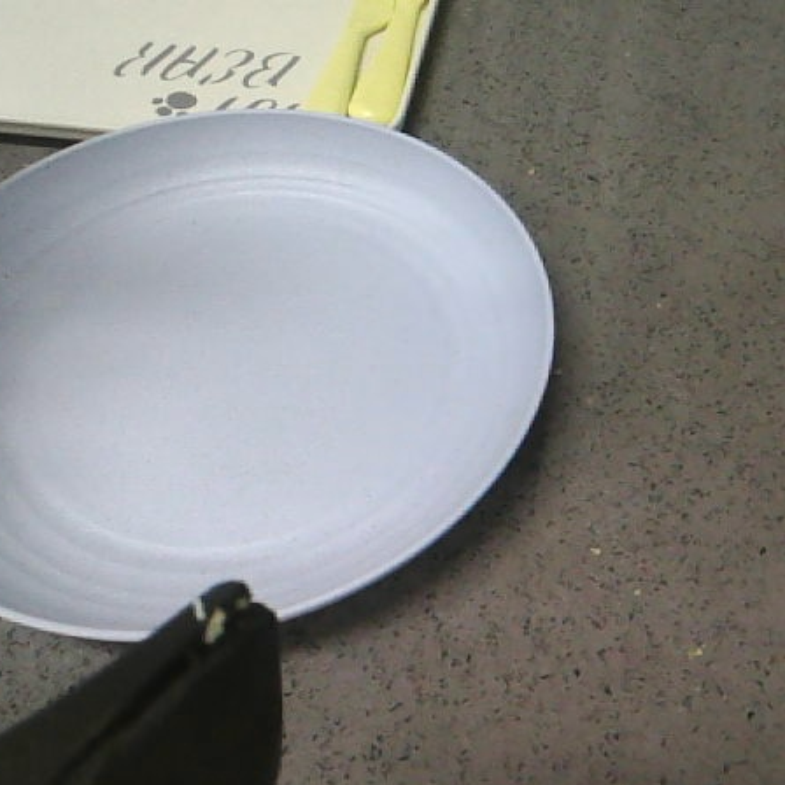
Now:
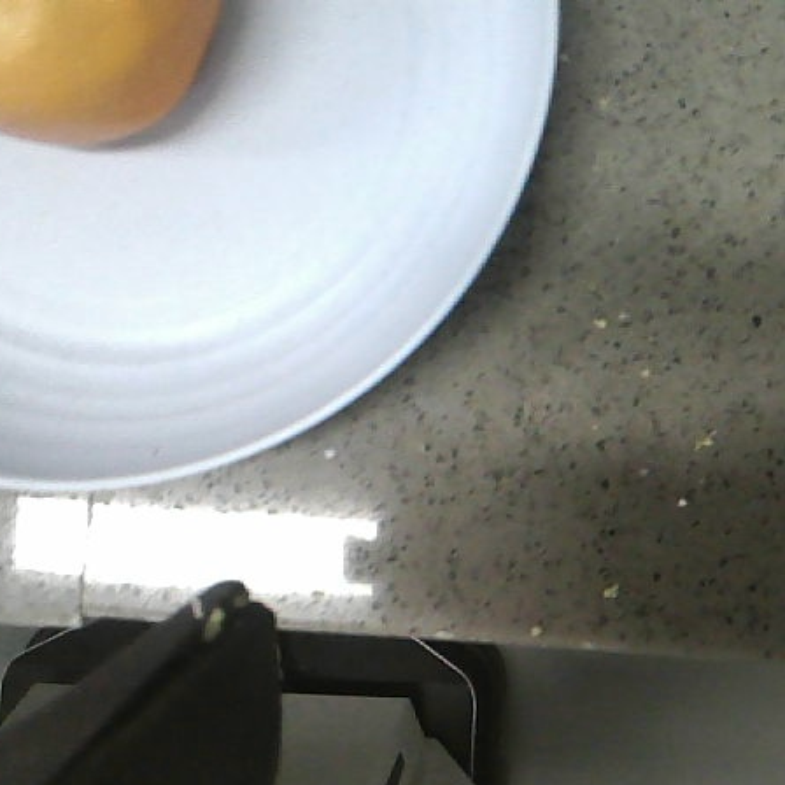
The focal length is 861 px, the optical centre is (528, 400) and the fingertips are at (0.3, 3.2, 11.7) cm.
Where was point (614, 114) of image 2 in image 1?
[598, 407]
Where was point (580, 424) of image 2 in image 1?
[583, 635]
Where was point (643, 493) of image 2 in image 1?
[644, 699]
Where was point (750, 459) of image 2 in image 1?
[740, 670]
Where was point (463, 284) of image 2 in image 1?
[477, 495]
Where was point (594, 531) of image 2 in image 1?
[600, 735]
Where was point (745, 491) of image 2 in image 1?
[739, 699]
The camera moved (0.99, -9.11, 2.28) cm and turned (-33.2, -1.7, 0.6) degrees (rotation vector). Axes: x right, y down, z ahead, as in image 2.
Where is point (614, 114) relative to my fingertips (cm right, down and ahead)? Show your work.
In image 1: (598, 407)
Lens distortion: small
With the camera's turn undone = (598, 407) rotated by (33.2, 1.7, -0.6) degrees = (637, -156)
Shift in y = -156 - 114 = -270 px
Pixels from centre = -156 - 400 = -556 px
Depth = (focal length * move down - pixels from centre * move ahead) / shift = (861 * (-9.11) - (-556) * 2.28) / (-270) = (-7843.71 - (-1267.68)) / (-270) = -6576.03 / (-270) = 24.4 cm
Right of the camera = (x - centre x) * depth / focal length = (614 - 528) * 24.4 / 861 = 2.4 cm
Down from the camera = (y - centre y) * depth / focal length = (114 - 400) * 24.4 / 861 = -8.1 cm
From the fingertips = (right, down, depth) - fingertips = (2.4, -8.1, 24.4) - (0.3, 3.2, 11.7) = (2.1, -11.3, 12.7) cm
If I closed now, would that point be between the fingertips? no
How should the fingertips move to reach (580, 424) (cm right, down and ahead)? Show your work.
In image 1: (583, 635)
Lens distortion: small
With the camera's turn undone = (583, 635) rotated by (33.2, 1.7, -0.6) degrees = (610, 121)
Shift in y = 121 - 424 = -303 px
Pixels from centre = 121 - 400 = -279 px
Depth = (focal length * move down - pixels from centre * move ahead) / shift = (861 * (-9.11) - (-279) * 2.28) / (-303) = (-7843.71 - (-636.12)) / (-303) = -7207.59 / (-303) = 23.8 cm
Right of the camera = (x - centre x) * depth / focal length = (580 - 528) * 23.8 / 861 = 1.4 cm
Down from the camera = (y - centre y) * depth / focal length = (424 - 400) * 23.8 / 861 = 0.7 cm
From the fingertips = (right, down, depth) - fingertips = (1.4, 0.7, 23.8) - (0.3, 3.2, 11.7) = (1.1, -2.5, 12.1) cm
If I closed now, would that point be between the fingertips? no
